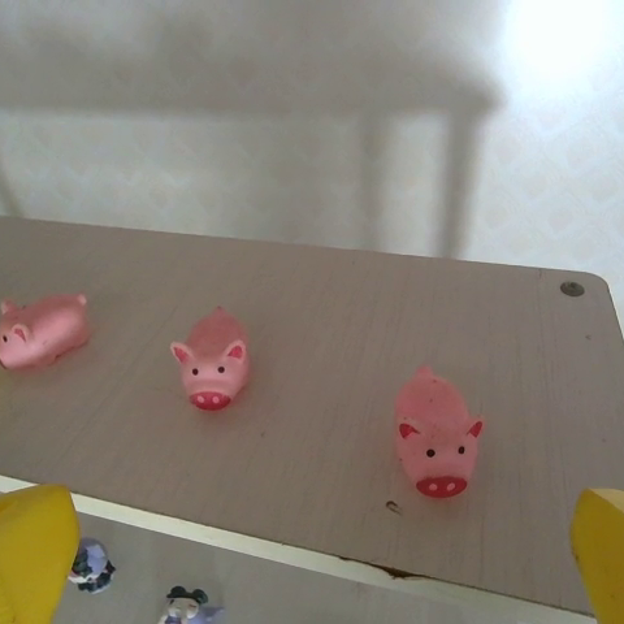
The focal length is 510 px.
(1) What is the projected distance from the fingertips to the pink pig toy @ x=438, y=432 along the approach direction? Tell me briefly.
Solution: 3.2 in forward.
(2) how far forward must the claw go to be level with the figurine @ x=91, y=572
Tell me briefly.
Solution: Still 8.8 in.
(3) If the gripper were to line up with the pink pig toy @ x=438, y=432, would it shift left or right? Tell me briefly.
Solution: Right, as far as I can tell.
(4) By how much, and which way, is the figurine @ x=91, y=572 off to the side of the gripper? Tell me briefly.
Solution: It comes to 7.6 in to the left.
(5) Vertical offset of the figurine @ x=91, y=572 w.r.t. gripper axis, end-effector frame. Tell me briefly.
Solution: That's 11.7 in down, gripper frame.
